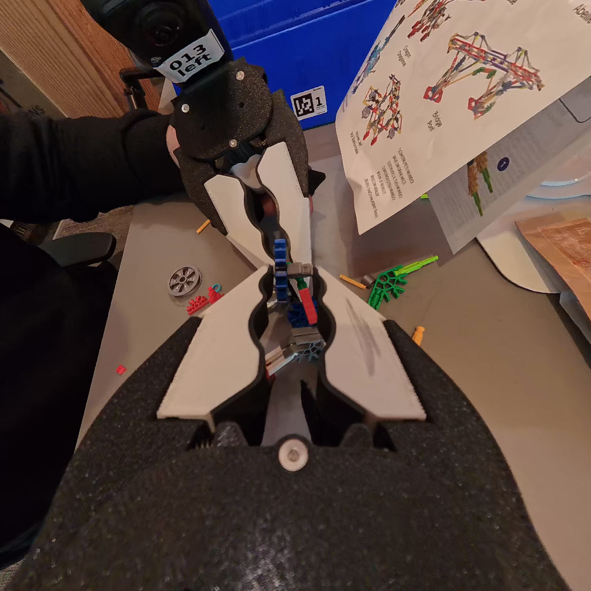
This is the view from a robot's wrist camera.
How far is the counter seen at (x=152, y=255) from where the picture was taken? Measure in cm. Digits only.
29.8
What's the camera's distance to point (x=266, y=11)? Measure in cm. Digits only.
36.4
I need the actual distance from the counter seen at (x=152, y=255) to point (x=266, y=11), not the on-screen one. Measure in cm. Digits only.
39.5
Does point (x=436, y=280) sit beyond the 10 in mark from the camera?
No.
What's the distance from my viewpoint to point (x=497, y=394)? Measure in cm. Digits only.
16.3
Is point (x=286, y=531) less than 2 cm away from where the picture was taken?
No.
